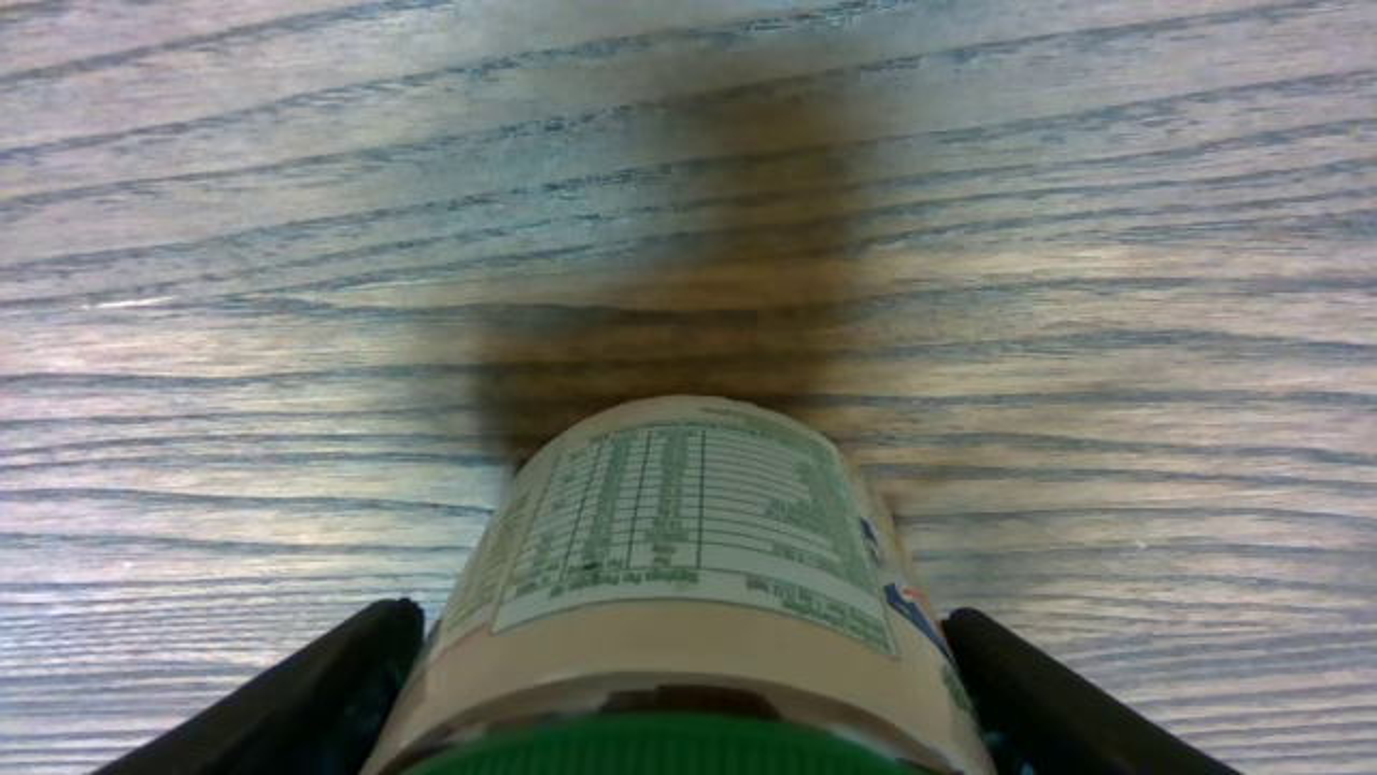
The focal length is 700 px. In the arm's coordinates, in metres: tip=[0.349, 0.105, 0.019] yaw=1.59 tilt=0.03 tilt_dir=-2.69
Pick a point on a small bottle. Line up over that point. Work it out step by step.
Small bottle: at (676, 517)
Where the gripper would land: (684, 532)
Offset right in the image ≈ -0.001 m
Offset up in the image ≈ 0.025 m
Image right, in the arm's axes = (cos(yaw), sin(yaw)) = (cos(1.59), sin(1.59)) = (-0.019, 1.000)
Image up, in the arm's axes = (-sin(yaw), cos(yaw)) = (-1.000, -0.019)
Move = offset right × image right + offset up × image up = -0.001 × (-0.019, 1.000) + 0.025 × (-1.000, -0.019) = (-0.025, -0.001) m
New position = tip + move = (0.349, 0.105) + (-0.025, -0.001) = (0.324, 0.104) m
Length of the move = √((-0.025)² + (-0.001)²) = 0.025 m
Lined up already (within 0.02 m)? 0.025 ≥ 0.02, so no
